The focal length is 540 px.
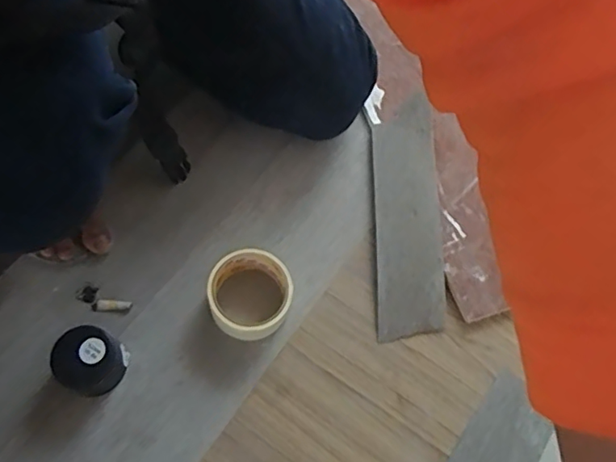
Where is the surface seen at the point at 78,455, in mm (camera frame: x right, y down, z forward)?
(-234, 229, 543)

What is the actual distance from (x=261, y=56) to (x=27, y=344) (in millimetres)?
402

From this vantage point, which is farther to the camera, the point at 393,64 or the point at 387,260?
the point at 393,64

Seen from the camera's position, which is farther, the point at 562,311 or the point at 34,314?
the point at 34,314

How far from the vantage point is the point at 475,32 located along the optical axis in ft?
0.624

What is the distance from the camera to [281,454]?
22.03 inches

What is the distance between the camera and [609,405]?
0.704ft

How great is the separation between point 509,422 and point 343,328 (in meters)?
0.207

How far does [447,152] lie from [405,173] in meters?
0.064

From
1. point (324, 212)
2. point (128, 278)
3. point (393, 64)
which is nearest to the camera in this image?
point (128, 278)

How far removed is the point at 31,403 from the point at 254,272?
27.3cm

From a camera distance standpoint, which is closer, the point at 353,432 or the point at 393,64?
the point at 353,432

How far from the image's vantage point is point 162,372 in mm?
579

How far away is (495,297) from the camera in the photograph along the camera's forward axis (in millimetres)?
631

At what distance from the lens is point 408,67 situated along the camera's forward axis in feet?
2.506

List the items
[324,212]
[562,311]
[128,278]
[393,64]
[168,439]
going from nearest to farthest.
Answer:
[562,311] → [168,439] → [128,278] → [324,212] → [393,64]

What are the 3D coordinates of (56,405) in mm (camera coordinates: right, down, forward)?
(-263, 183, 558)

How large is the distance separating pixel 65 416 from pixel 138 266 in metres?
0.176

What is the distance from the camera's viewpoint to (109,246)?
629mm

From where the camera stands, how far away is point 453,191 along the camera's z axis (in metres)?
0.692

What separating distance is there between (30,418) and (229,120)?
419 millimetres

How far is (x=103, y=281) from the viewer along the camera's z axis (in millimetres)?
612

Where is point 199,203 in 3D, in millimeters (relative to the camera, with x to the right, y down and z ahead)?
(-134, -35, 664)
